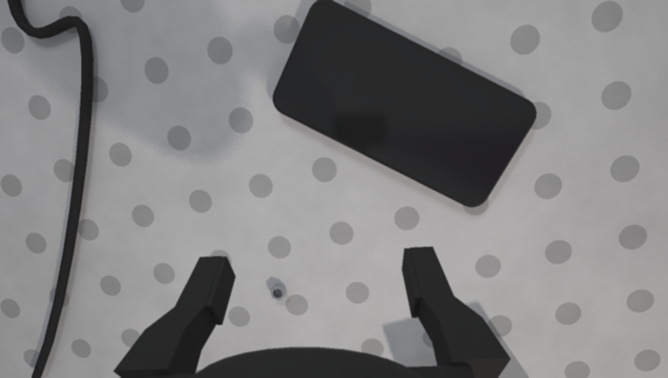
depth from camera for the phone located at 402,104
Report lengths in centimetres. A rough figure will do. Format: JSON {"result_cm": 18}
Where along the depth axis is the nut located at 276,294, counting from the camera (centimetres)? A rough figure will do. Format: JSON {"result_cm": 22}
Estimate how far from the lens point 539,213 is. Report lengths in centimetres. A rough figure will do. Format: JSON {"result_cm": 20}
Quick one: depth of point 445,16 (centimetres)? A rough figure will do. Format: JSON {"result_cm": 18}
